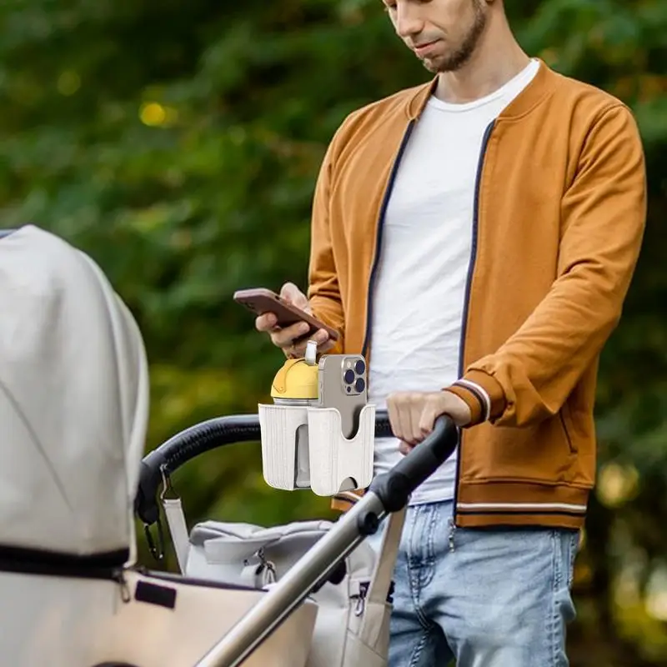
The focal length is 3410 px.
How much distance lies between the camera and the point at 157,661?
4930mm

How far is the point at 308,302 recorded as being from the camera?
20.8ft

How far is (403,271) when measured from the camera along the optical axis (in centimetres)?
612

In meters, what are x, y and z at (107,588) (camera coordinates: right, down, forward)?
(-0.32, 0.36, 4.79)

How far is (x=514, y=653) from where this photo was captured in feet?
18.9

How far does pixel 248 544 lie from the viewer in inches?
229

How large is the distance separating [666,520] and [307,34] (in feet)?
8.99

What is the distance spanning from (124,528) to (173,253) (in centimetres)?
668

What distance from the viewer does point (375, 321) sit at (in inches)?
244

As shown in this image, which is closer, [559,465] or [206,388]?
[559,465]

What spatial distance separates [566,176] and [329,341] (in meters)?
0.50

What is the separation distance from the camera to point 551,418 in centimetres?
591

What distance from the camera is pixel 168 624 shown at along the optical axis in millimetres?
4957

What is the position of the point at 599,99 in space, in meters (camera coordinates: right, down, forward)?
(0.47, -0.41, 6.01)

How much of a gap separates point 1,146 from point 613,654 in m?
3.38

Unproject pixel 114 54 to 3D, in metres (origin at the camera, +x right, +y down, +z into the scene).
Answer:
(-0.82, -1.05, 12.87)

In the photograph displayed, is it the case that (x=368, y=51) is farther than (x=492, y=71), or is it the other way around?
(x=368, y=51)

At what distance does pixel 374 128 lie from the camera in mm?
6535

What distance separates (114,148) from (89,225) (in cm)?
48

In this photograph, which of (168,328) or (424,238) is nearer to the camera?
(424,238)

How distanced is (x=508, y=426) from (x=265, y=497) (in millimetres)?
5665
